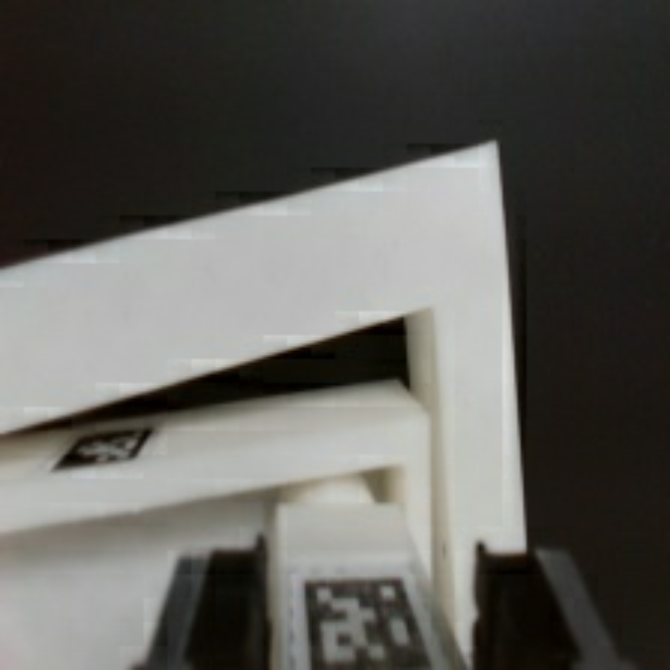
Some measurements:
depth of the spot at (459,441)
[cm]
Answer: 11.7
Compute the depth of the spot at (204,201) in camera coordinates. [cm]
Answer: 13.3
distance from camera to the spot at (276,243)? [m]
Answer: 0.108
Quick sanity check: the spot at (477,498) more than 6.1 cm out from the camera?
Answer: Yes.
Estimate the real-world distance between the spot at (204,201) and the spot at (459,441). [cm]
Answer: 7.8
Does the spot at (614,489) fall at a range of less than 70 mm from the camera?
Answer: No.
